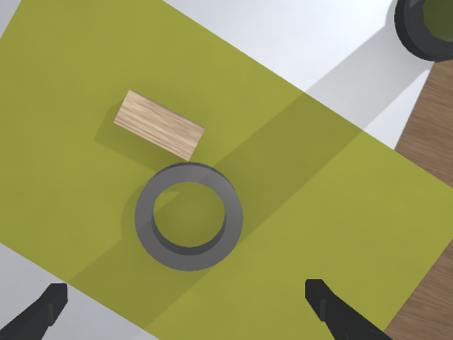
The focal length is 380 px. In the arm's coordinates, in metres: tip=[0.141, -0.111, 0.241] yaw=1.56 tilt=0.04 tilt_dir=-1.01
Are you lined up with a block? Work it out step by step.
Block: at (158, 125)
Spot straight below the gripper: (193, 176)
Gap right in the picture ≈ -0.033 m
Gap up in the picture ≈ 0.051 m
Picture right, in the arm's axes = (cos(yaw), sin(yaw)) = (cos(1.56), sin(1.56)) = (0.011, 1.000)
Picture up, in the arm's axes = (-sin(yaw), cos(yaw)) = (-1.000, 0.011)
Move = gap right × picture right + gap up × picture up = -0.033 × (0.011, 1.000) + 0.051 × (-1.000, 0.011) = (-0.051, -0.032) m
Target = tip + move = (0.141, -0.111) + (-0.051, -0.032) = (0.090, -0.143) m
Distance to move = √((-0.051)² + (-0.032)²) = 0.060 m
Lined up (within 0.02 m)? 0.060 ≥ 0.02, so no
